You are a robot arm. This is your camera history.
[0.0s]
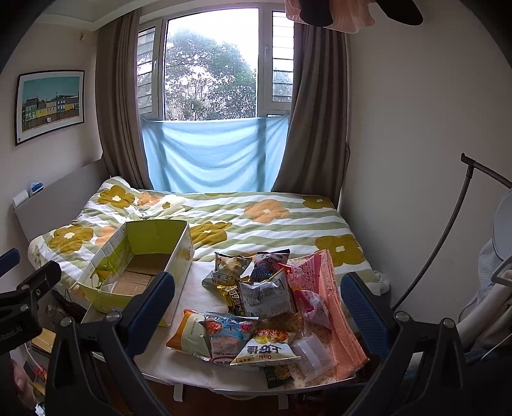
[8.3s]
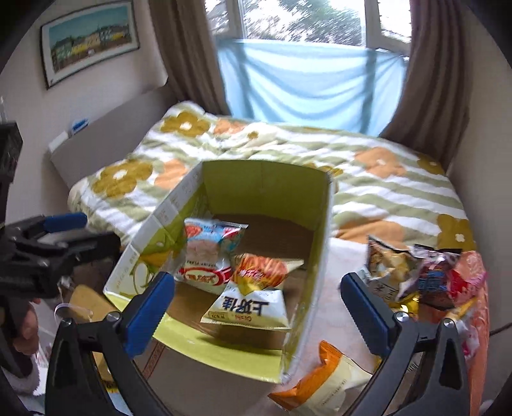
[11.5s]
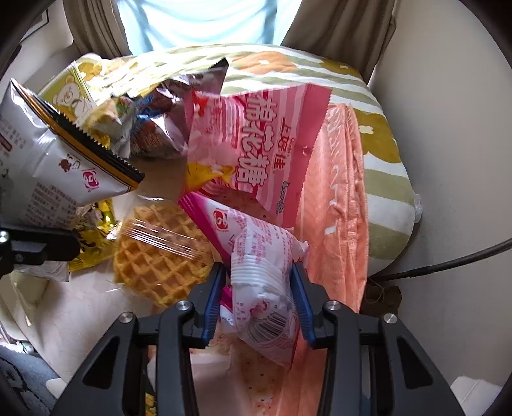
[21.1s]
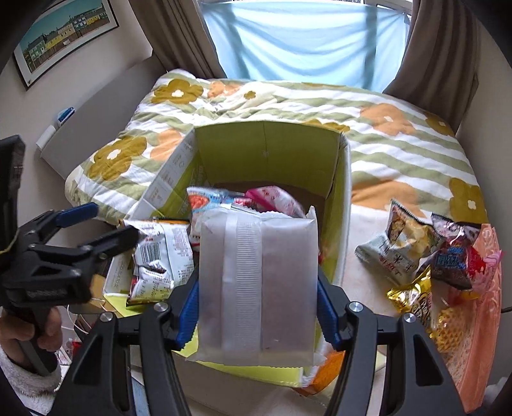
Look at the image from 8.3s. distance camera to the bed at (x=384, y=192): 638 millimeters
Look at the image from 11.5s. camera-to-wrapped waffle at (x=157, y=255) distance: 127 millimeters
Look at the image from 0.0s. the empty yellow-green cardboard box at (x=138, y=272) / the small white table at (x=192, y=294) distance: 205 millimeters
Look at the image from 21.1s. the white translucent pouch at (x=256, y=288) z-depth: 95 millimeters
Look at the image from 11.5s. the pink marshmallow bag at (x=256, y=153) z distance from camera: 124 millimeters
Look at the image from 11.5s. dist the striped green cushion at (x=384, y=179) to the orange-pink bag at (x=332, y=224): 370 millimeters
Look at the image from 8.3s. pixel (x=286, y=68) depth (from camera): 1016 millimeters
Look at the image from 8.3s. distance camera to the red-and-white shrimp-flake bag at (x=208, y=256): 271 millimeters
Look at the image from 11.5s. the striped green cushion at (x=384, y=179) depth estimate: 383 millimeters
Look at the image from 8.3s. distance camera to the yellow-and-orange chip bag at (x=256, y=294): 216 millimeters
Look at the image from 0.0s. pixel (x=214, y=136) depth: 1488 millimeters
